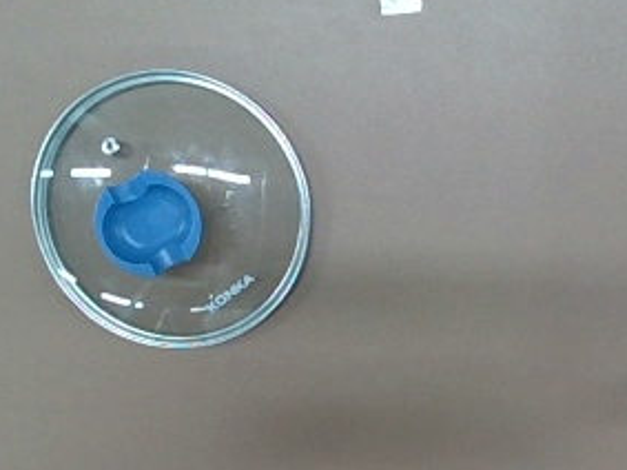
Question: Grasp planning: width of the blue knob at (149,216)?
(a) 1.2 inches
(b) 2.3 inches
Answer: (b) 2.3 inches

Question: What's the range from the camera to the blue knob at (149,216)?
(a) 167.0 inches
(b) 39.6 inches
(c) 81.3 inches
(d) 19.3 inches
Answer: (d) 19.3 inches

